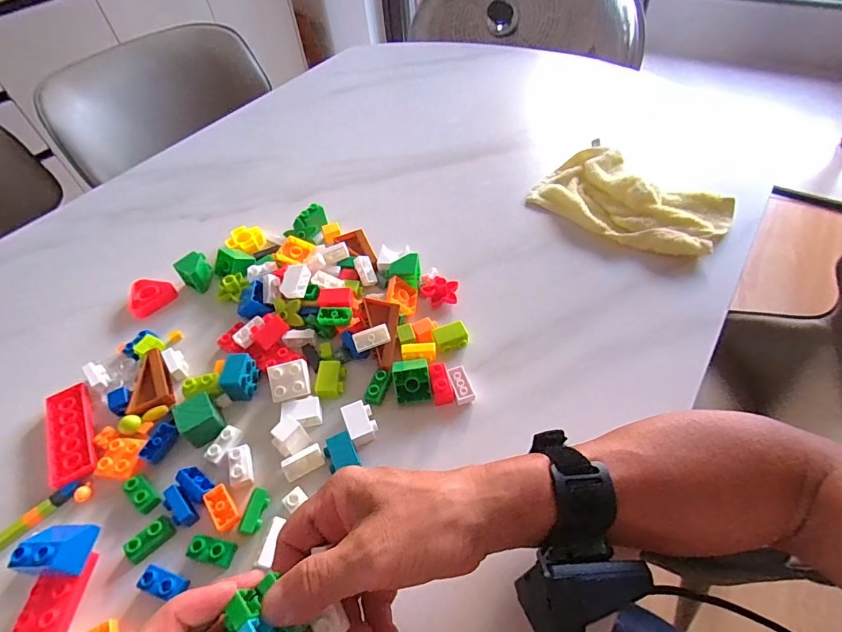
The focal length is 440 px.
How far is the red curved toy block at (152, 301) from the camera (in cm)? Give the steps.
Opposite edges: (128, 295), (178, 295)
Physical span ≈ 5.6 cm
Apparent span = 178 − 128 = 50 px
Distance from the camera = focal length × physical span / apparent span = 440 × 5.6 / 50 = 49.3 cm
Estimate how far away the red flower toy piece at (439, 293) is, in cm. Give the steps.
Opposite edges: (420, 288), (458, 288)
Physical span ≈ 3.9 cm
Apparent span = 458 − 420 = 38 px
Distance from the camera = focal length × physical span / apparent span = 440 × 3.9 / 38 = 45.2 cm
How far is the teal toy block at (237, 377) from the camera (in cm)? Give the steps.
Opposite edges: (240, 353), (240, 401)
Physical span ≈ 4.4 cm
Apparent span = 401 − 353 = 48 px
Distance from the camera = focal length × physical span / apparent span = 440 × 4.4 / 48 = 40.3 cm
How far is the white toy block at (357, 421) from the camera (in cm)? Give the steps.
Opposite edges: (351, 402), (367, 442)
Physical span ≈ 3.6 cm
Apparent span = √((367 − 351)² + (442 − 402)²) = 43 px
Distance from the camera = focal length × physical span / apparent span = 440 × 3.6 / 43 = 36.8 cm
